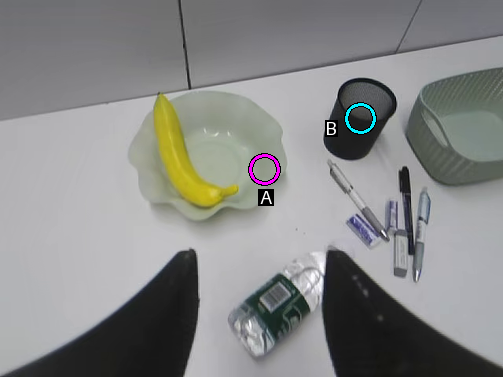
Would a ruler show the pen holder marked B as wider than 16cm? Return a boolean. false
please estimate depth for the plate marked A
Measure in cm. 55.3cm
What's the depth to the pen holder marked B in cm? 51.9cm
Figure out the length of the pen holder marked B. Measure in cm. 12.2cm
